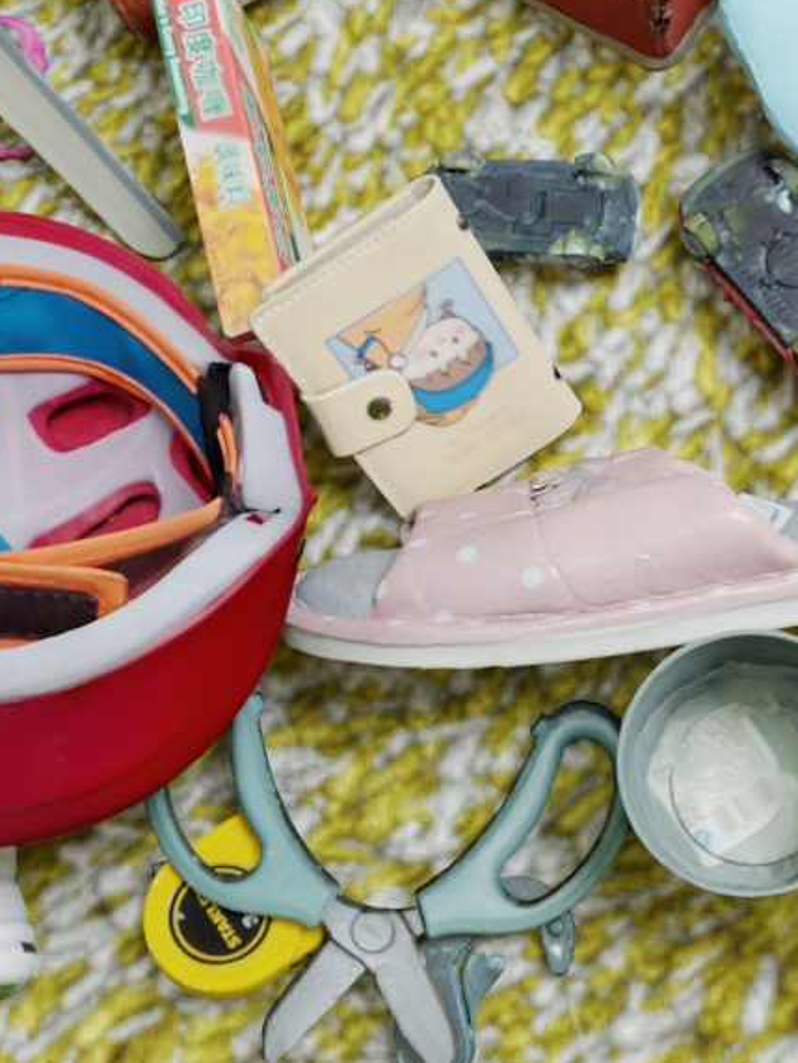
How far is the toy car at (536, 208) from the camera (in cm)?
66.4
